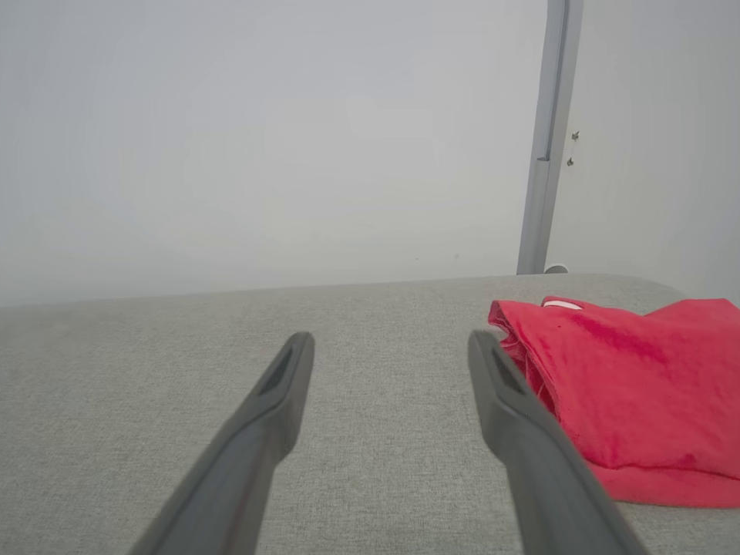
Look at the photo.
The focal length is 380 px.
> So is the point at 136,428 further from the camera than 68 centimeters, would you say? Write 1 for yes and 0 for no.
0
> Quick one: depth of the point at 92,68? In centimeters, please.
The camera is 49.0 centimeters from the point at 92,68.
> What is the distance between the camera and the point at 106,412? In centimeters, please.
Somewhere near 29.6 centimeters.
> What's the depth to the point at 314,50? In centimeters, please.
Somewhere near 49.0 centimeters.
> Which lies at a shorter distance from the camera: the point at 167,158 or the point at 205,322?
The point at 205,322 is the nearer one.
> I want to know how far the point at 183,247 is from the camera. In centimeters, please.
The camera is 61.8 centimeters from the point at 183,247.
